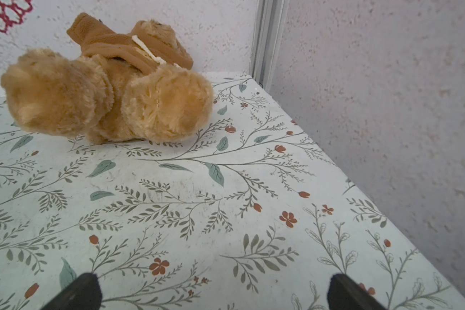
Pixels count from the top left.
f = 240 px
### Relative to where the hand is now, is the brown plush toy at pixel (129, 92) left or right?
Left.

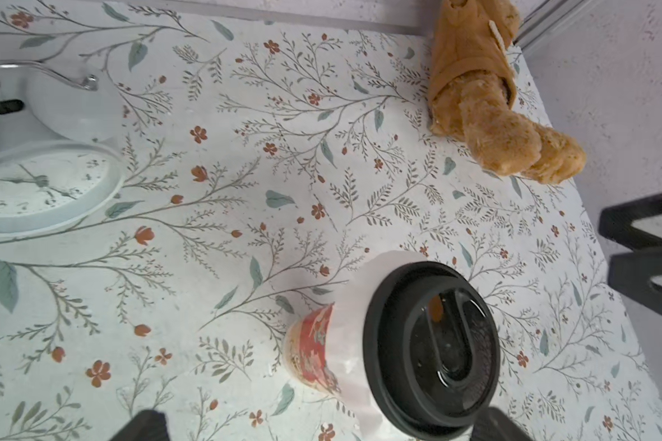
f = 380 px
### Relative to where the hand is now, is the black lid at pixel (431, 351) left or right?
Right.

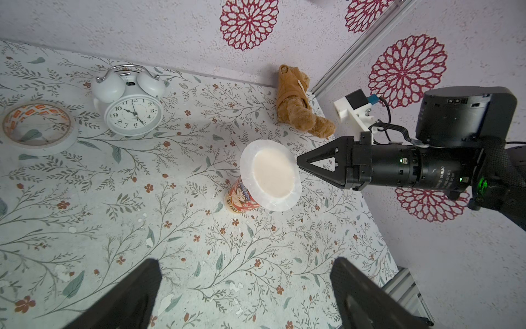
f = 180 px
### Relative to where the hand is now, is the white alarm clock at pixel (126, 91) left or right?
Left.

